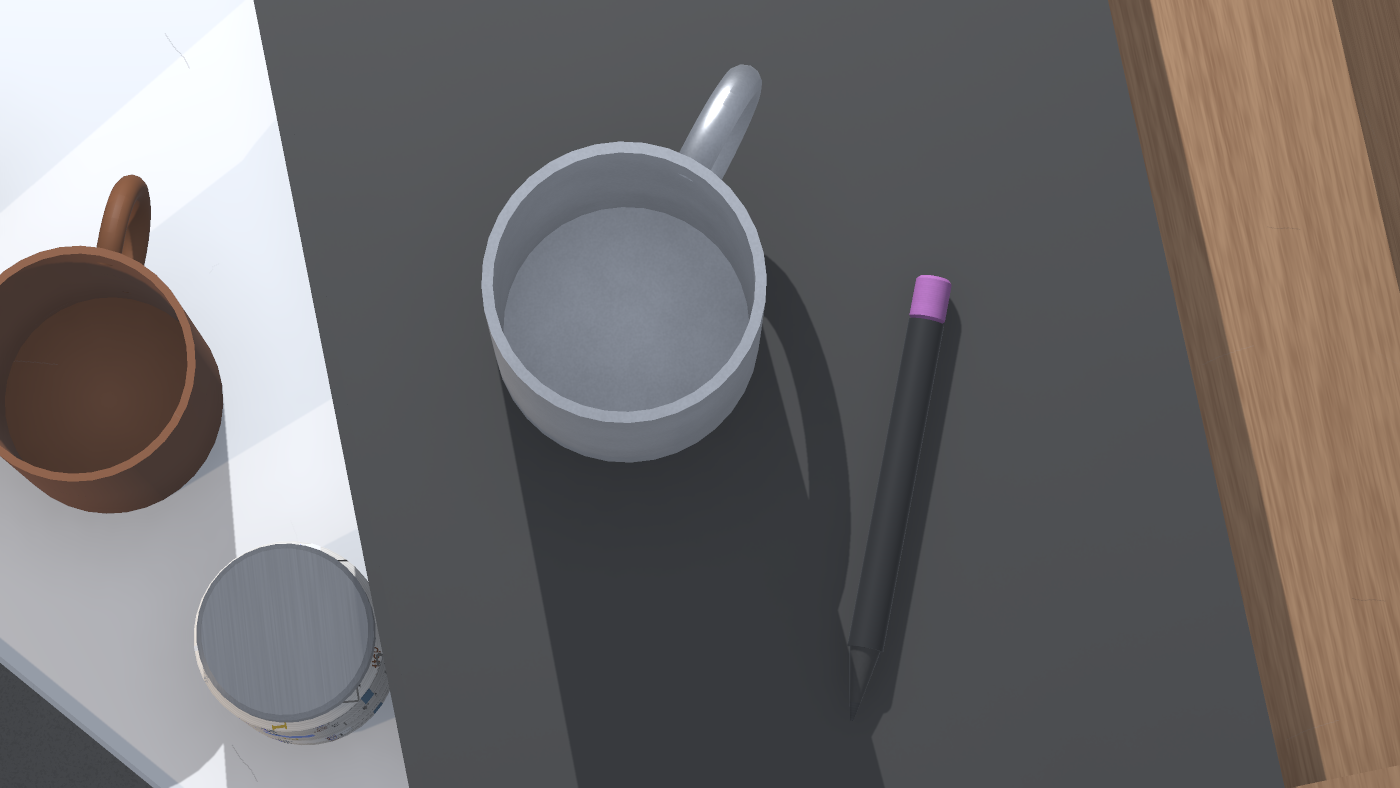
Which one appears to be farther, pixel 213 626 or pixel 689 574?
pixel 213 626

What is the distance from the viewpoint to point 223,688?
1.633 metres

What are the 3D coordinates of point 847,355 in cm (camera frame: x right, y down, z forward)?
(4.2, -1.1, 127.0)

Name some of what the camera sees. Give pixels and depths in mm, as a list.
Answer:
- jar (292, 643): 1635 mm

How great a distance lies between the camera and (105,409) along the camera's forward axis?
5.754 feet

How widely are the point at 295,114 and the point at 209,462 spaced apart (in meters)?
0.495

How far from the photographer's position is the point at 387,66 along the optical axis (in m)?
1.280

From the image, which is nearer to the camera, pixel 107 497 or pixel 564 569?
pixel 564 569

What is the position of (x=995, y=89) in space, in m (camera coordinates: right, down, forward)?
(0.085, -0.088, 1.281)

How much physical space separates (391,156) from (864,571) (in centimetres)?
18.1

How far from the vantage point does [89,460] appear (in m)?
1.751

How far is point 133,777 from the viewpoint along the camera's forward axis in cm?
267.8

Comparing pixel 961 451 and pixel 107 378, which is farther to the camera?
pixel 107 378

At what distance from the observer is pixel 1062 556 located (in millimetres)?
1262

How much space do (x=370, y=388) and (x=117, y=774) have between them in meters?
1.453

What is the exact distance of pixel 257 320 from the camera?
1.763m

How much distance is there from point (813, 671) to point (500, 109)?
7.27 inches

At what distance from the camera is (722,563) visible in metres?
1.261
